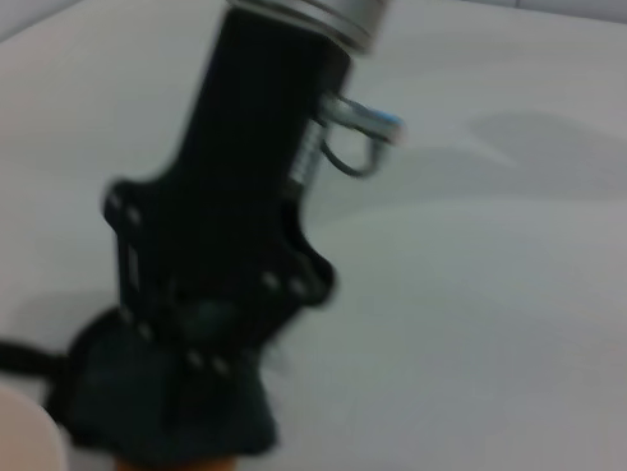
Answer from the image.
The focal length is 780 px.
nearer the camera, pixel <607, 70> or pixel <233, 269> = Pixel <233, 269>.
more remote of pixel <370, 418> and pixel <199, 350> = Pixel <370, 418>.
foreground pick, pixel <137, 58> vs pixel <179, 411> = Pixel <179, 411>.
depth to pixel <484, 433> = 0.321m.
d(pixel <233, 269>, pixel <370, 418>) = 0.112m.
